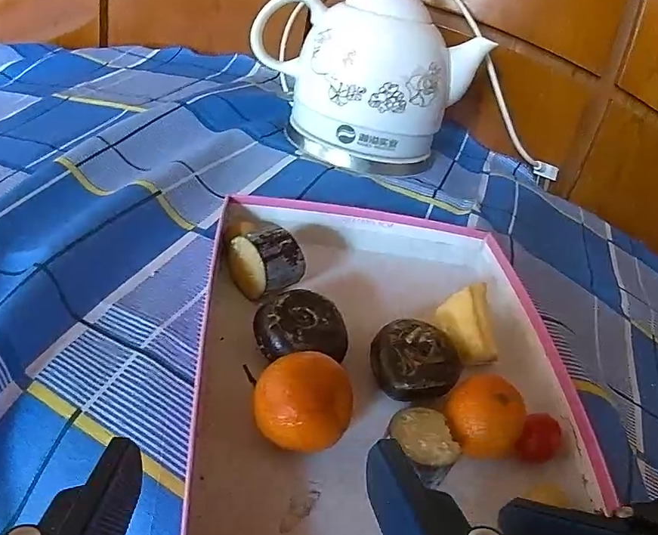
> The spot at 384,144 nearer to the lens than the spot at 444,415? (yes/no)
No.
> depth from camera for the spot at 153,39
666 mm.
> Looking at this photo, would you say the spot at 543,168 is nearer to the camera than the spot at 418,311? (yes/no)
No.
> Of the spot at 612,442 and the spot at 183,271, which is a longer way from the camera?
The spot at 183,271.
